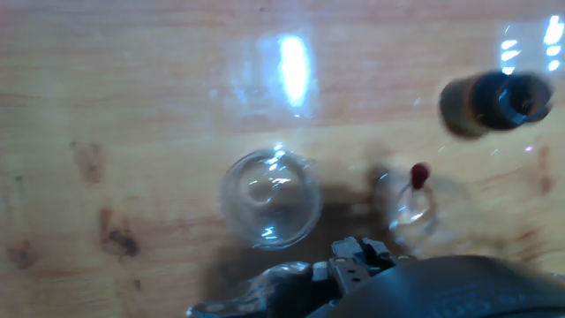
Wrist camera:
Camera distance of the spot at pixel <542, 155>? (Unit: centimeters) 42.0 centimeters
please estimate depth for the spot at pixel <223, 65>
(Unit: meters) 0.399 meters
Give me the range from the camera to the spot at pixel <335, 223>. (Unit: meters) 0.418 meters
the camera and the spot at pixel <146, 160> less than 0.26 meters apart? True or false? false
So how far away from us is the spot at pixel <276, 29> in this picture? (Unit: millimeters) 398 millimeters
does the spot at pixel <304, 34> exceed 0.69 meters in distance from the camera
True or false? false
